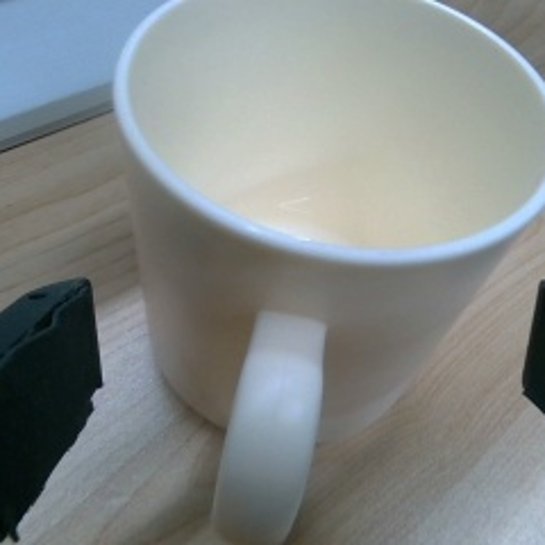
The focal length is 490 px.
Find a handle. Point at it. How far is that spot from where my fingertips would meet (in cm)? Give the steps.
Where the fingertips would meet: pixel (303, 305), depth ≈ 11.4 cm
Handle: pixel (269, 432), depth ≈ 6.7 cm
Ahead = object depth − fingertip depth = 6.7 − 11.4 = -4.7 cm
Right of the fingertips ≈ -0.9 cm
Down from the fingertips ≈ 1.4 cm
Total distance = √(ahead² + right² + down²) = √((-4.7)² + (-0.9)² + 1.4²) = 5.0 cm
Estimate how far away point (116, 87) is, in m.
0.08
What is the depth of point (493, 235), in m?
0.07
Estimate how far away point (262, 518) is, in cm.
6.9
